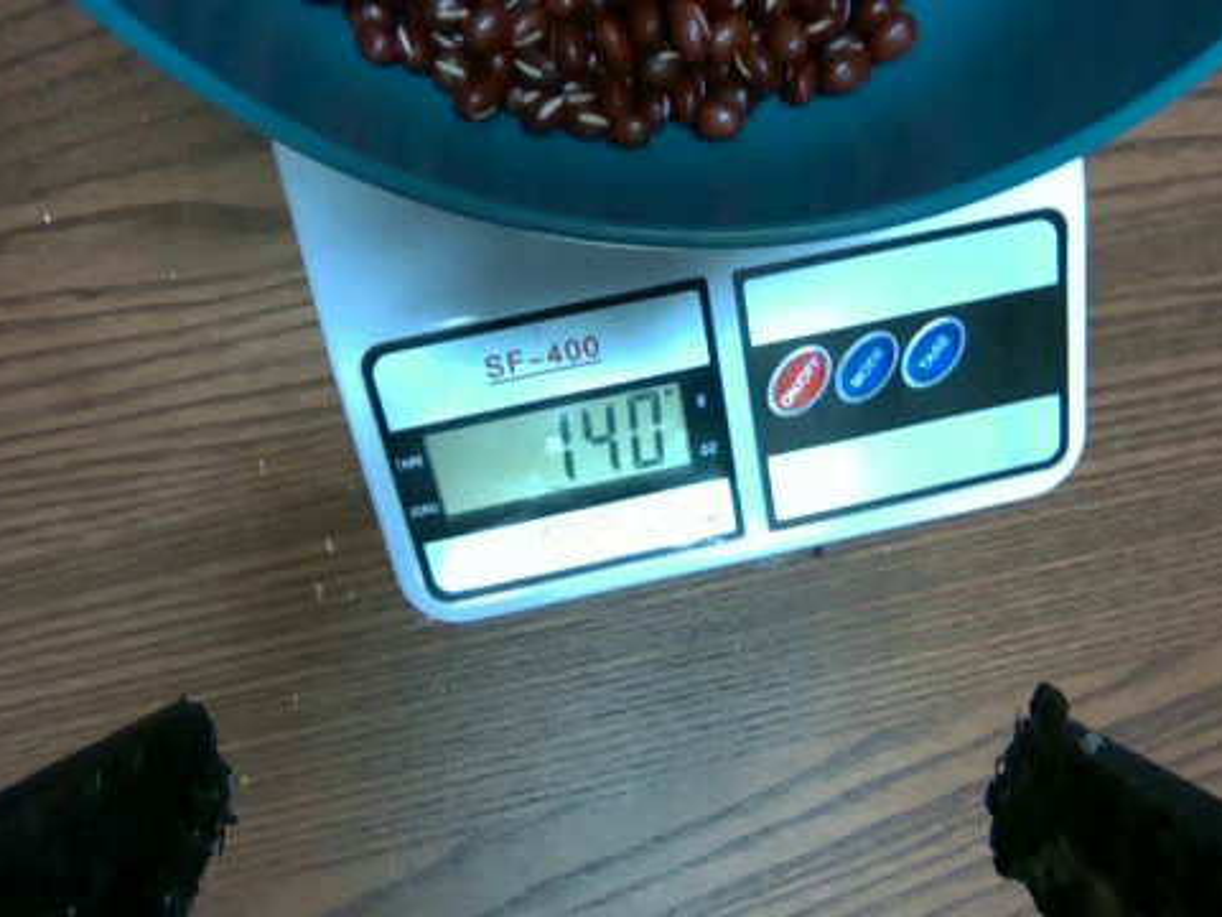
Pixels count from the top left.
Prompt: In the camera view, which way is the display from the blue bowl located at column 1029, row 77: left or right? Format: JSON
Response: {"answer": "left"}

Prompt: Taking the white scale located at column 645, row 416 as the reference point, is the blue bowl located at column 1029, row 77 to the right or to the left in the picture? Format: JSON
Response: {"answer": "right"}

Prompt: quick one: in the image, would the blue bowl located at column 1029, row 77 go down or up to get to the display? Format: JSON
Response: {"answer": "down"}

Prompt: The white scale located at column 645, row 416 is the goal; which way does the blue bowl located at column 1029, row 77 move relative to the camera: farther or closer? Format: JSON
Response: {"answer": "farther"}

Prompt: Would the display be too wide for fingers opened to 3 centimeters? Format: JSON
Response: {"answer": false}

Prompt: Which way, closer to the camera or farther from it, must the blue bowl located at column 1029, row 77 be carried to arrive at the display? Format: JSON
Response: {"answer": "farther"}

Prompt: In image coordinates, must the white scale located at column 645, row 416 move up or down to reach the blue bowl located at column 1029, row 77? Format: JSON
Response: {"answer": "up"}

